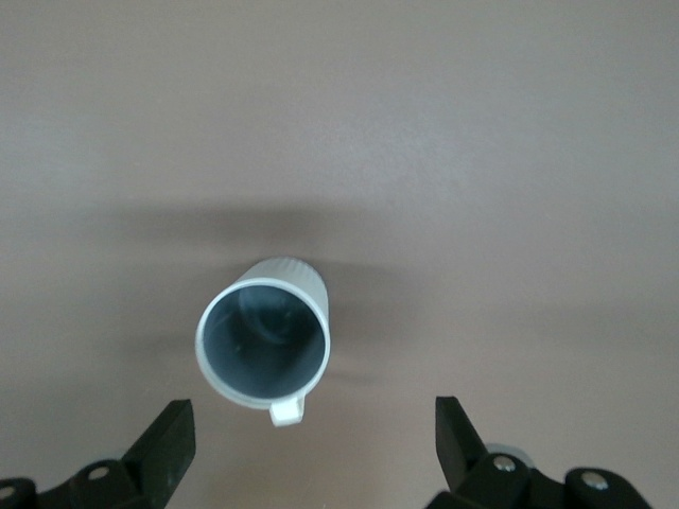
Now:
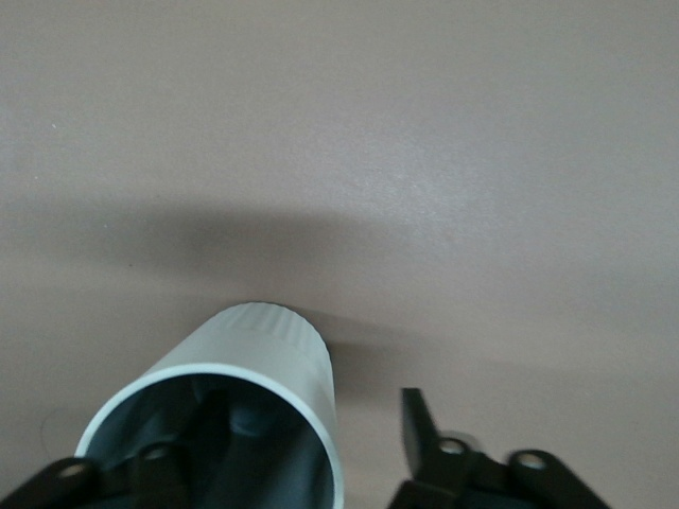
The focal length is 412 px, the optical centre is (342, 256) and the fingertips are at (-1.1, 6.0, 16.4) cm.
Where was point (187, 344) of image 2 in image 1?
[243, 278]
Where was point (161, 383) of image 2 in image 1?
[235, 292]
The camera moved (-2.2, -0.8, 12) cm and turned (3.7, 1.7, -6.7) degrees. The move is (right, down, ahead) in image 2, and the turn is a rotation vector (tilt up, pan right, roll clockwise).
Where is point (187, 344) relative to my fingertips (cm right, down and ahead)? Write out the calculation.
Match in image 1: (243, 278)
Lens distortion: small
Corrected for the turn = (243, 278) rotated by (-3.7, -1.7, 6.7) degrees = (226, 292)
Parallax in y = 292 − 344 = -52 px
Pixels from centre = 292 − 256 = 36 px
Depth = (focal length × move down − pixels from centre × move ahead) / parallax = (412 × (-0.8) − 36 × 12) / (-52) = (-329.6 − 432) / (-52) = -761.6 / (-52) = 14.6 cm
Right of the camera = (x − centre x) × depth / focal length = (187 − 342) × 14.6 / 412 = -5.5 cm
Down from the camera = (y − centre y) × depth / focal length = (344 − 256) × 14.6 / 412 = 3.1 cm
From the fingertips = (right, down, depth) − fingertips = (-5.5, 3.1, 14.6) − (-1.1, 6.0, 16.4) = (-4.4, -2.9, -1.8) cm
Is that point where the fingertips would close? no
